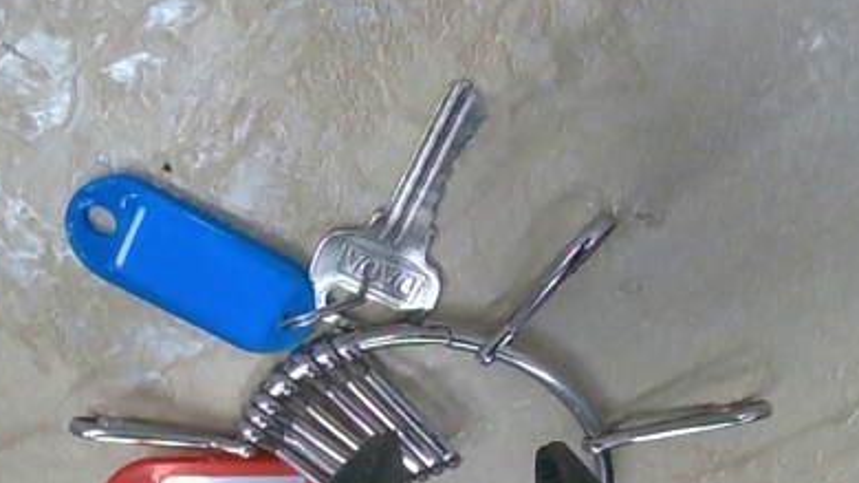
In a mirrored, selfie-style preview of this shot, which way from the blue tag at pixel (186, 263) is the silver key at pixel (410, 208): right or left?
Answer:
left
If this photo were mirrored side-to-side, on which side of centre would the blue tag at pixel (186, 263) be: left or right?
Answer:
right
